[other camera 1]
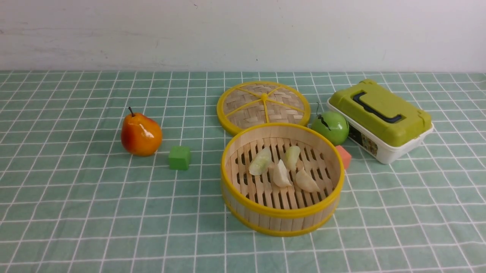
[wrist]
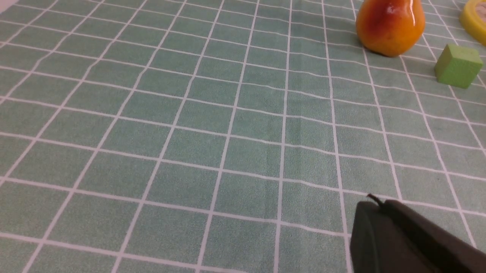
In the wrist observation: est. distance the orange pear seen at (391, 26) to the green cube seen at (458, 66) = 9.2 centimeters
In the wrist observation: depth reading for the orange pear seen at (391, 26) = 40.2 centimeters
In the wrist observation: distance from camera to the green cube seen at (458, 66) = 40.2 centimeters
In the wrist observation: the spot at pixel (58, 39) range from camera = 37.5 centimeters
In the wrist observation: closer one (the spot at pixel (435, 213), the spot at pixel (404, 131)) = The spot at pixel (435, 213)
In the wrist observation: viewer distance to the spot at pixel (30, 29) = 38.1 centimeters
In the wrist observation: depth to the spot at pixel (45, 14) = 40.8 centimeters
